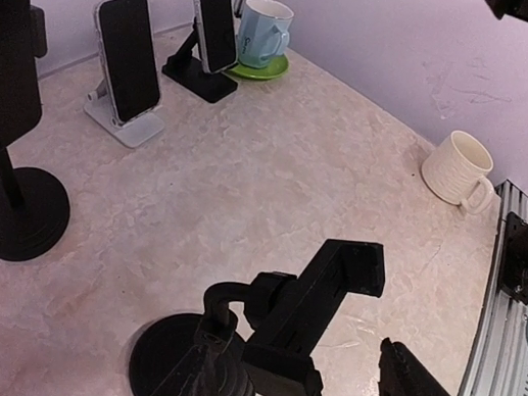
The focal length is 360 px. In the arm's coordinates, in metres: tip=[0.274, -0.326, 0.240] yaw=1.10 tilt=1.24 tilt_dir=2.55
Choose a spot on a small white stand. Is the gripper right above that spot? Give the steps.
Small white stand: pixel (134, 133)
Where the gripper would land: (292, 364)
Error right in the picture ~ -0.139 m
Error up in the picture ~ 0.317 m
Picture right, in the arm's axes = (cos(yaw), sin(yaw)) = (cos(1.10), sin(1.10)) = (0.454, 0.891)
Picture up, in the arm's axes = (-sin(yaw), cos(yaw)) = (-0.891, 0.454)
Move = error right * picture right + error up * picture up = -0.139 * (0.454, 0.891) + 0.317 * (-0.891, 0.454) = (-0.346, 0.020) m
Target = tip + move = (0.274, -0.326) + (-0.346, 0.020) = (-0.072, -0.306) m
Length of the move = sqrt((-0.346)**2 + 0.020**2) = 0.347 m
Lined up (within 0.02 m)? 0.347 >= 0.02, so no
